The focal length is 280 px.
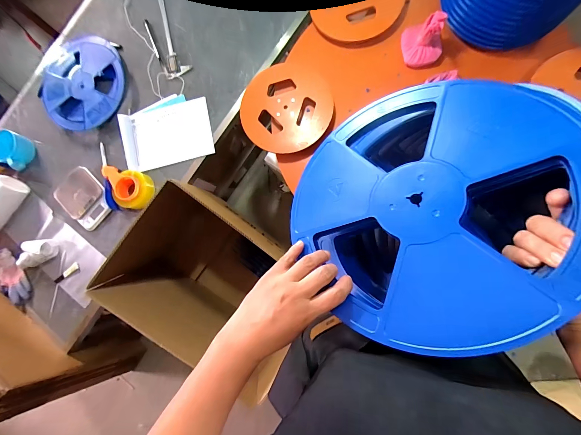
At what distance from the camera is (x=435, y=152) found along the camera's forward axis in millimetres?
333

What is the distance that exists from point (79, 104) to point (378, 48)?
3.283 feet

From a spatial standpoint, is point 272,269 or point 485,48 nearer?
point 272,269

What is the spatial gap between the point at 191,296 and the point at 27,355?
1.706 ft

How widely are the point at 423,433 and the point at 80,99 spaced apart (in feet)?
4.057

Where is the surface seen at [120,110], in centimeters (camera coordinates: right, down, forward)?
(-57.6, -36.3, 94.0)

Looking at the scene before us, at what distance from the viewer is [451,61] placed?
76.5 centimetres

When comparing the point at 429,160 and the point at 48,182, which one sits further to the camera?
the point at 48,182

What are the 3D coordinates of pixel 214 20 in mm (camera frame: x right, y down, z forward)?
(-261, -681, 952)

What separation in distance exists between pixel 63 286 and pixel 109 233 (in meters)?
0.229

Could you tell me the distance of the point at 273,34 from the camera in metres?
0.920

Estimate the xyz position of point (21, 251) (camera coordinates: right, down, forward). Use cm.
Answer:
(-91.7, 11.7, 94.5)

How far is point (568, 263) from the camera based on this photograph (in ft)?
0.785

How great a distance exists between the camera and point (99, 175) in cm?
96.3

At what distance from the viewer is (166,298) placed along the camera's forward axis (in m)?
1.075

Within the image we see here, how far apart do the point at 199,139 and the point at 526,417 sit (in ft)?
3.066

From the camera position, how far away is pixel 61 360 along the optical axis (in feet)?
2.897

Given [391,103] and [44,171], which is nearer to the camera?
[391,103]

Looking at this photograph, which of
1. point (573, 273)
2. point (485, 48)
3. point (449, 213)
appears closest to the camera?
point (573, 273)

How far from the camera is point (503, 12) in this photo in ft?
2.201

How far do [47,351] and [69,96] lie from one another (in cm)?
83.6

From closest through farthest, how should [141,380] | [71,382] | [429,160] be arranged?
[429,160] → [71,382] → [141,380]

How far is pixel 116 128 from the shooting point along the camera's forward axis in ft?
3.088
